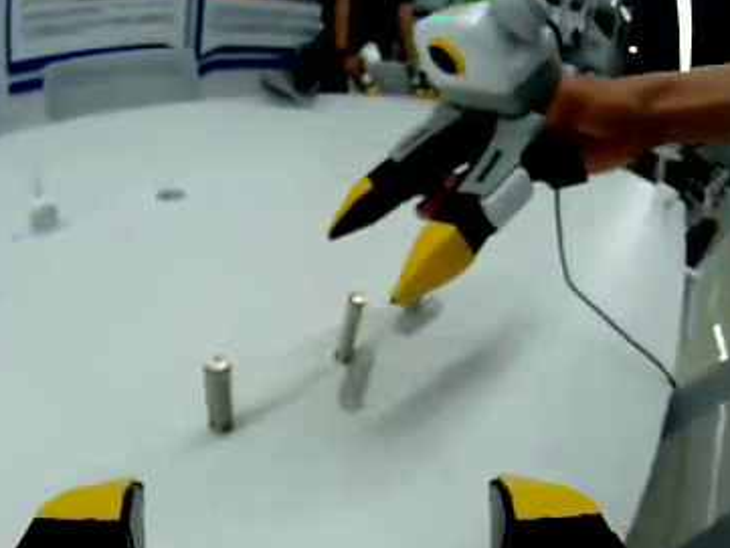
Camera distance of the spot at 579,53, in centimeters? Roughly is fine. 266 centimeters
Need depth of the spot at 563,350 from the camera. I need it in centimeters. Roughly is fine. 38 centimeters
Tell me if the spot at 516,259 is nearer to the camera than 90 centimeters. Yes
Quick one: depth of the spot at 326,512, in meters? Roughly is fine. 0.21 meters
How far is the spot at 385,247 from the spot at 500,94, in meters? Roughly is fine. 0.28 meters
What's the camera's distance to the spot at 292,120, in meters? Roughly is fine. 0.95 meters
